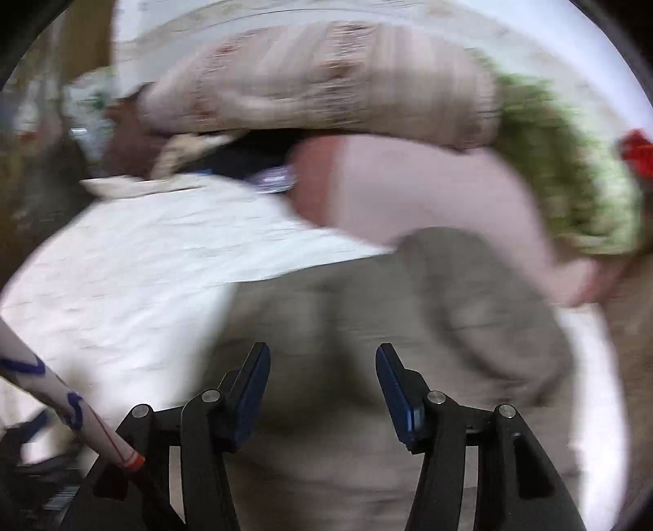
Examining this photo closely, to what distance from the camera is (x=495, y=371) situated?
0.17 m

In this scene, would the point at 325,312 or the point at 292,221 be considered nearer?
the point at 325,312

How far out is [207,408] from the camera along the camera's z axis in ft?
0.22

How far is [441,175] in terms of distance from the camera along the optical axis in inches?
15.20

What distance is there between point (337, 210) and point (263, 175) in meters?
0.20

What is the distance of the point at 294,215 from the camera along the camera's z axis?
488 millimetres

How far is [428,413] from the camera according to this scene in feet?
0.22

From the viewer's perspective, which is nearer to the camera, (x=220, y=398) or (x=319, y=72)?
(x=220, y=398)

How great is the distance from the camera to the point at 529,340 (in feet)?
0.63

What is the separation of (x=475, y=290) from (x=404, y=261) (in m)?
0.09

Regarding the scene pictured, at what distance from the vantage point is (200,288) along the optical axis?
32.9 centimetres

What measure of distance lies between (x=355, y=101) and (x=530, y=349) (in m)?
0.43

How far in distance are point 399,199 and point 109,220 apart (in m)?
0.61

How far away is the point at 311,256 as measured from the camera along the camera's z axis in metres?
0.40

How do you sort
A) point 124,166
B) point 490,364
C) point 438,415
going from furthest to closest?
point 124,166, point 490,364, point 438,415

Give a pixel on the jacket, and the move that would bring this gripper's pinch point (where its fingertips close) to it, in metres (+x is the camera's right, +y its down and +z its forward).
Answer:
[367, 306], offset (0.036, -0.016, 0.074)

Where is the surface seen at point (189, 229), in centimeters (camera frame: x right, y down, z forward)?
(-23.9, -9.5, 40.3)

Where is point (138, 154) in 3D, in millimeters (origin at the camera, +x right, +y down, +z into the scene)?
(-428, -298, 411)
